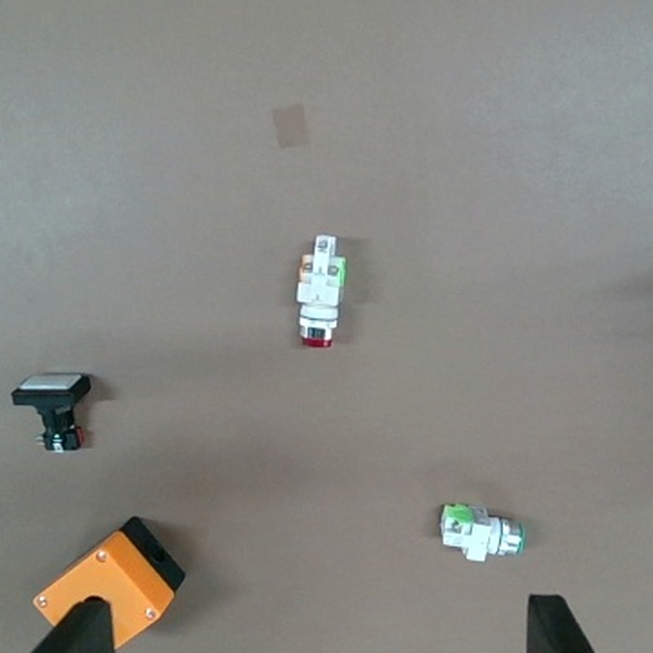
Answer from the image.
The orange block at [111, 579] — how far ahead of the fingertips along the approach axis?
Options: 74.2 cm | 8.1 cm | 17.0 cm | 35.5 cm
35.5 cm
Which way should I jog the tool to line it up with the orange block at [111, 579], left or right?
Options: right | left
left
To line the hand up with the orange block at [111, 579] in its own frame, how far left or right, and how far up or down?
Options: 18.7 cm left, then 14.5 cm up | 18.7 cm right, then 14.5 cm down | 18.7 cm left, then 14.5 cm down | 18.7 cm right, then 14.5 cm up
18.7 cm left, then 14.5 cm down
